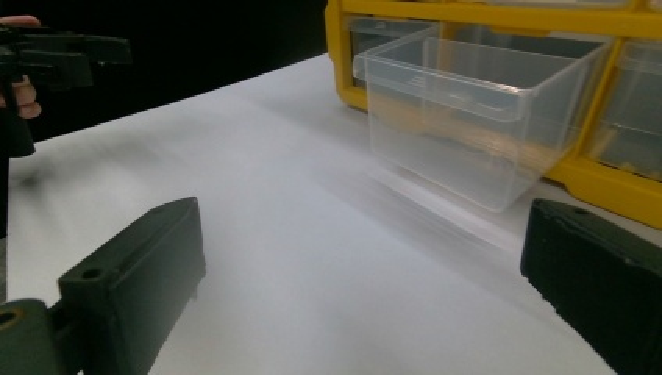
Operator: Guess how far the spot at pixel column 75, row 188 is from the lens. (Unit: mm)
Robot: About 322 millimetres.
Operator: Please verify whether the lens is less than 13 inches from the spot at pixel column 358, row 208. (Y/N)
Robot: Y.
